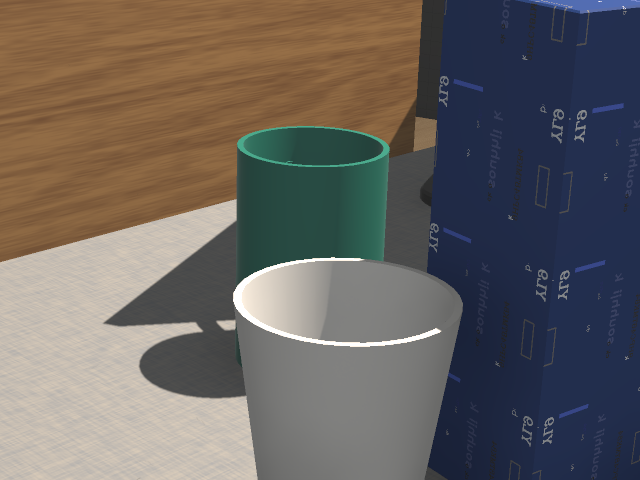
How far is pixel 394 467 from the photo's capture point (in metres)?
0.460

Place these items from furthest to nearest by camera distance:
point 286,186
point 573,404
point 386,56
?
point 386,56 > point 286,186 > point 573,404

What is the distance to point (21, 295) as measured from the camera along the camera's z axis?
71.1 cm

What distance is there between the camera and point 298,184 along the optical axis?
57.9 centimetres

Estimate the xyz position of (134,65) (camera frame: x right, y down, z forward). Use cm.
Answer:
(-15.6, -14.7, 104.8)

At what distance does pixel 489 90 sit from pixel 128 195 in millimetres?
652

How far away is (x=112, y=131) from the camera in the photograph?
41.31 inches

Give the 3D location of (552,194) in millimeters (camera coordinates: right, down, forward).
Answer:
(85, -17, 453)

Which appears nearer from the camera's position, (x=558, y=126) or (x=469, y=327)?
(x=558, y=126)

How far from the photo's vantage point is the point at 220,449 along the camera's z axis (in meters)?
0.553

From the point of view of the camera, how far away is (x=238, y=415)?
0.584 m

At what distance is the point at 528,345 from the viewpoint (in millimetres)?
478

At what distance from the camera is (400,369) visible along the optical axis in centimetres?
43.9

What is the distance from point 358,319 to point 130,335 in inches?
7.59

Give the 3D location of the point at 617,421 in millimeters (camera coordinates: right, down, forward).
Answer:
(123, 75, 513)

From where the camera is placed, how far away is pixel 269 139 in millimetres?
637

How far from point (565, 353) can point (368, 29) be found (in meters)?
0.812

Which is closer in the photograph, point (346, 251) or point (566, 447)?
point (566, 447)

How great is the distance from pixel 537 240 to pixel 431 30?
3361 mm

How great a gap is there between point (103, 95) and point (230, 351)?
44.3cm

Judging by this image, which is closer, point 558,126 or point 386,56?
point 558,126

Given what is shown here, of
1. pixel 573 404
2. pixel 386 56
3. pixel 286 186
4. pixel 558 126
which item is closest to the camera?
pixel 558 126

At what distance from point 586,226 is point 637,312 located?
5.6 cm
